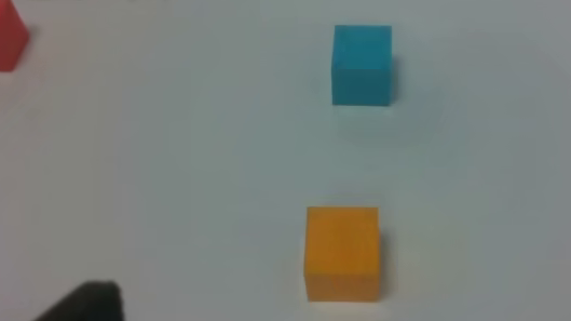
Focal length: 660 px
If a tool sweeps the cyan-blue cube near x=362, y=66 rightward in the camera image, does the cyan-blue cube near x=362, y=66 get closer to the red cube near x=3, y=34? no
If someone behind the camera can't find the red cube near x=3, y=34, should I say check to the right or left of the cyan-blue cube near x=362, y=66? left
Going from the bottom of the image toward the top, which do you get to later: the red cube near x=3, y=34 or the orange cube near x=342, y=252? the red cube
